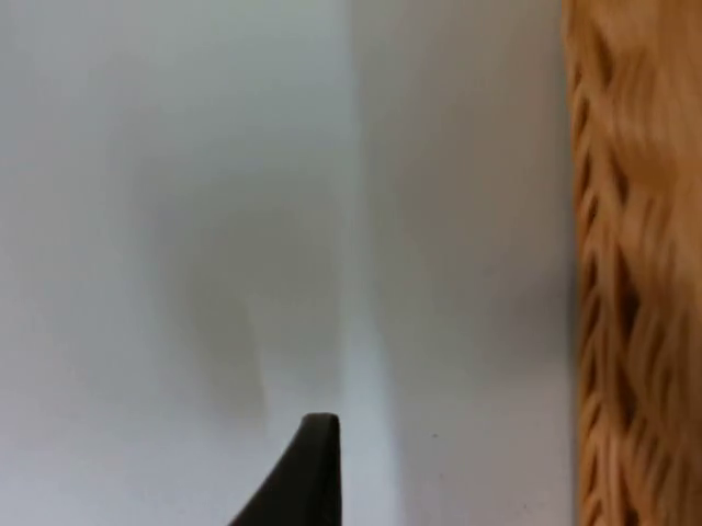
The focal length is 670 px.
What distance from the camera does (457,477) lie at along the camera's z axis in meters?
0.15

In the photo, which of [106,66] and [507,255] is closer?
[106,66]

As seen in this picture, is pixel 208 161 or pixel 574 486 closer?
pixel 208 161

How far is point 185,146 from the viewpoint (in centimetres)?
12.1

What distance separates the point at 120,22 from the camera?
0.378ft

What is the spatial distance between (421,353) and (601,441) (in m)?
0.04

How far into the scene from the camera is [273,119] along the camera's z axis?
126 mm

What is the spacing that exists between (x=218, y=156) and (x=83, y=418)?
53 mm

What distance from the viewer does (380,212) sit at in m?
0.14

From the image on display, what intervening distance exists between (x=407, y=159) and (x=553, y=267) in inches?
1.67

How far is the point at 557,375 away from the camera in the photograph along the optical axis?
0.509 ft

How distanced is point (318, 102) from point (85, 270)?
0.05 metres

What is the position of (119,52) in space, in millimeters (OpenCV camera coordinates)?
(-40, -38, 116)

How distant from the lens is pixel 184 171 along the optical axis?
0.12 metres

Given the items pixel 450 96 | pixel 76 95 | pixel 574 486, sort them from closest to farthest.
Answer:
pixel 76 95
pixel 450 96
pixel 574 486

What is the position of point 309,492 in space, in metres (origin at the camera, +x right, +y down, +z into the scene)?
(-0.006, 0.031, 0.095)

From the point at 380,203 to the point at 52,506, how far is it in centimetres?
8.3

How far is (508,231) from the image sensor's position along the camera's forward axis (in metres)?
0.14

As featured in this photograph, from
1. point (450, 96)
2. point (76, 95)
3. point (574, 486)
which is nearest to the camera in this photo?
point (76, 95)

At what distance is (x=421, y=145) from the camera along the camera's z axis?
136 mm

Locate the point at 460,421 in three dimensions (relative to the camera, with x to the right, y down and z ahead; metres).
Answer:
(0.023, 0.032, 0.149)

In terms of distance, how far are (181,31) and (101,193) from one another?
0.03 m

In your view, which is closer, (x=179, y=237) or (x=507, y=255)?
(x=179, y=237)
